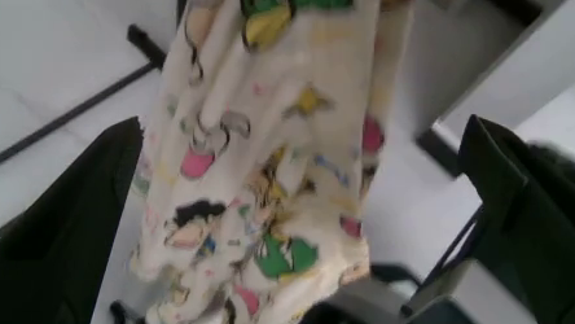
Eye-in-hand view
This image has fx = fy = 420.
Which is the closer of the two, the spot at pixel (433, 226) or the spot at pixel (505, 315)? The spot at pixel (505, 315).
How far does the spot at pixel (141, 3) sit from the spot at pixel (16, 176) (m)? 0.583 meters.
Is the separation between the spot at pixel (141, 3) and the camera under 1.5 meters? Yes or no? Yes.
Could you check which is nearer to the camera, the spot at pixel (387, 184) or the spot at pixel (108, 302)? The spot at pixel (108, 302).
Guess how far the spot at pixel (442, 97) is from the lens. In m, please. 1.289 meters.
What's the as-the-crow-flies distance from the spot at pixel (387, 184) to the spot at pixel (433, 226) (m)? 0.150 meters.
